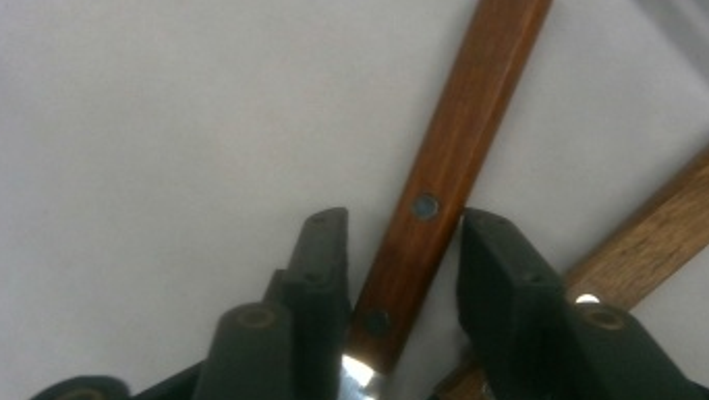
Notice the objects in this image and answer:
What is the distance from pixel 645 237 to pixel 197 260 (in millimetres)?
105

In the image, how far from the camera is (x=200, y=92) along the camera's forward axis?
0.117 metres

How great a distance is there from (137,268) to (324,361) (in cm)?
6.5

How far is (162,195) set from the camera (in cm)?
11.4

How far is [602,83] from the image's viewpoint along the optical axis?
114mm

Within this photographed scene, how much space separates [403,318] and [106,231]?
77 mm

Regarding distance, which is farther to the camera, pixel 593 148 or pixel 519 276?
pixel 593 148

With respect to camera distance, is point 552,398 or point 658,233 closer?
point 552,398

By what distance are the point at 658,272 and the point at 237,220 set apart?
9.8 cm

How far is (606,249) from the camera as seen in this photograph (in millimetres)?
99

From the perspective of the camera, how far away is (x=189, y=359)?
0.110 meters

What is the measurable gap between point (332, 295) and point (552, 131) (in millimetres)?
76

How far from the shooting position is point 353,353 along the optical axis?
0.095m

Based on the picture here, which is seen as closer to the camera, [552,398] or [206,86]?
[552,398]

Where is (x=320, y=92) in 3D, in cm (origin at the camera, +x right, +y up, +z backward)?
(-0.9, 2.7, -11.6)

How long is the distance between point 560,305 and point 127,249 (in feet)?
0.326

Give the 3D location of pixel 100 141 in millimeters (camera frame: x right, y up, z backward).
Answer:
(-65, 15, -116)

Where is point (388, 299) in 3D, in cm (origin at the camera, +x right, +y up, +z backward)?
(0.8, -2.2, -9.9)

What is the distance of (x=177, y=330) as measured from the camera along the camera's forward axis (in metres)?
0.111

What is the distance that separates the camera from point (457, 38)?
11.6cm

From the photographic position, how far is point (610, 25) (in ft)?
0.378
